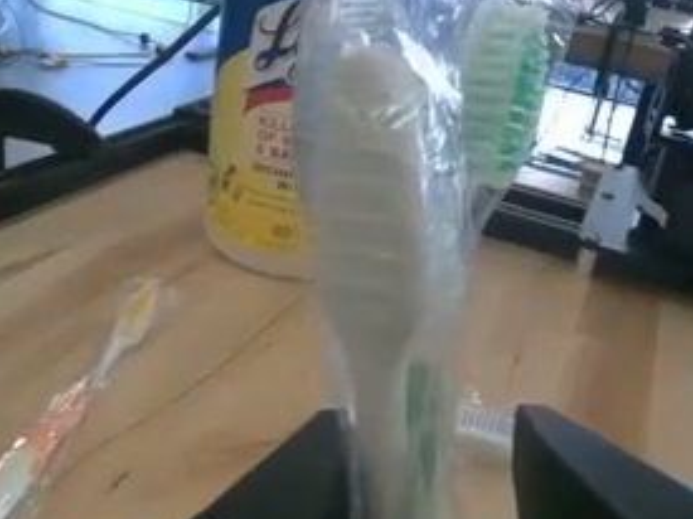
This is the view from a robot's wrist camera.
1. Which is farther away in this picture, the surface at (520, 346) or the wrapped toothbrush @ (399, 280)? Tell me briefly.
The surface at (520, 346), by depth.
2. How far away from the viewer does the surface at (8, 71) sit? Report lengths in cm. Answer in a sentence.
The depth is 373.0 centimeters.
3. Kindly provide the distance between the wrapped toothbrush @ (399, 280) and the surface at (11, 477). Report lengths in cm. Answer in a sentence.
The distance is about 22.4 centimeters.
4. the depth at the surface at (684, 79)? Report lengths in cm. Answer in a sentence.
It's roughly 47.3 centimeters from the lens.
5. Which is the more distant of the surface at (182, 117) and the surface at (543, 21)? Tell me briefly.
Farther: the surface at (182, 117)
